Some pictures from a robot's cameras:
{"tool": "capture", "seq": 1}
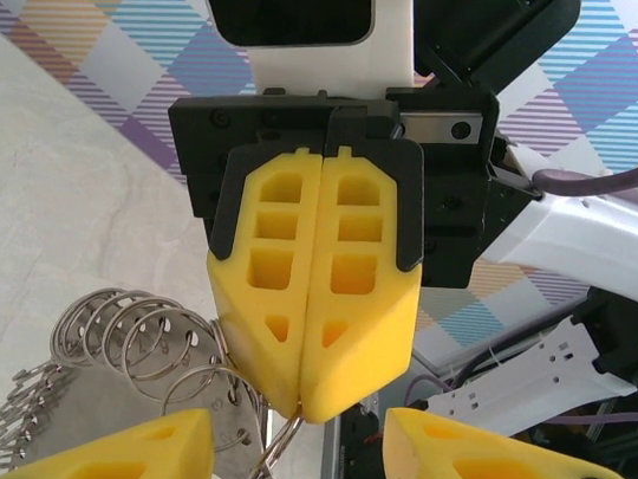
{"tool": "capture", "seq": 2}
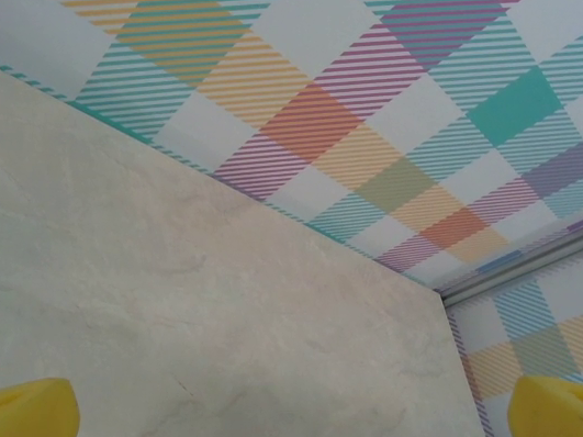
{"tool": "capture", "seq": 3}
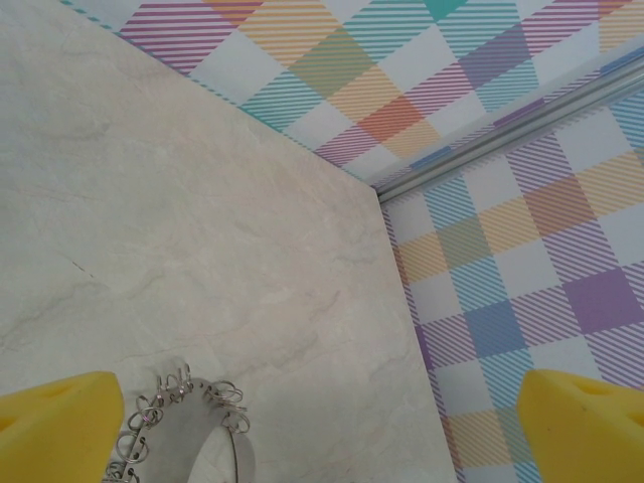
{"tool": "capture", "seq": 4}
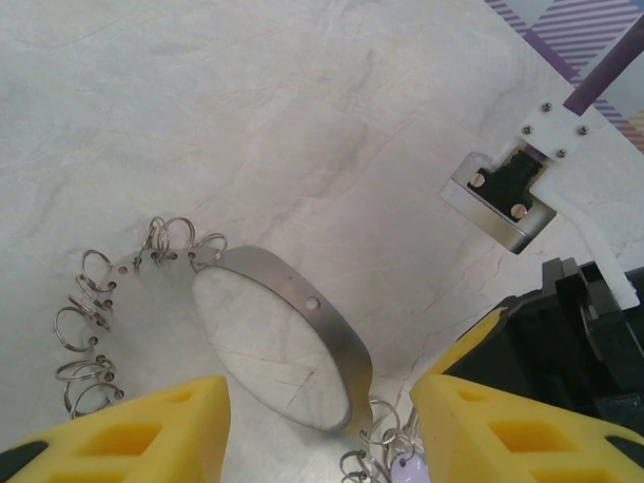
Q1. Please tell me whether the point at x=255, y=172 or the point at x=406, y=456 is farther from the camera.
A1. The point at x=255, y=172.

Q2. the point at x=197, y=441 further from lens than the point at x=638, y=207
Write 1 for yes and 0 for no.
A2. 0

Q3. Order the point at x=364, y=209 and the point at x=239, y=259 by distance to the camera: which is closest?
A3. The point at x=239, y=259.

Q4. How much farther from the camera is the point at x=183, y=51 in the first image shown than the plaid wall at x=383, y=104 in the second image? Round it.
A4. 0.10m.

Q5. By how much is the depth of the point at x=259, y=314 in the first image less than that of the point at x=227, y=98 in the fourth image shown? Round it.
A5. 0.20m.

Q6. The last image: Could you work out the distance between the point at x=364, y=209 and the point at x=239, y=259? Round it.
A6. 0.10m.

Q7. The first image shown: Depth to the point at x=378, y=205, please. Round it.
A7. 0.11m.

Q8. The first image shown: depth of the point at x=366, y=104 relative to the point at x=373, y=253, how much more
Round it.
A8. 0.03m.

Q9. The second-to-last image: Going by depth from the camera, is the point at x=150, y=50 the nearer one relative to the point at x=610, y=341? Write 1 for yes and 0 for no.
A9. 1

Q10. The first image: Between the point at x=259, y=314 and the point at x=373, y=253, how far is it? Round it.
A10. 0.03m.

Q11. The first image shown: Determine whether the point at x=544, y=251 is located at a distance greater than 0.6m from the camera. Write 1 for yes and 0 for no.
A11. 0

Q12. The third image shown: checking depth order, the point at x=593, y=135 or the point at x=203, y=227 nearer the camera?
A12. The point at x=203, y=227.

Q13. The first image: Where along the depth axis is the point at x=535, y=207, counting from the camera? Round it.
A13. 0.25m.

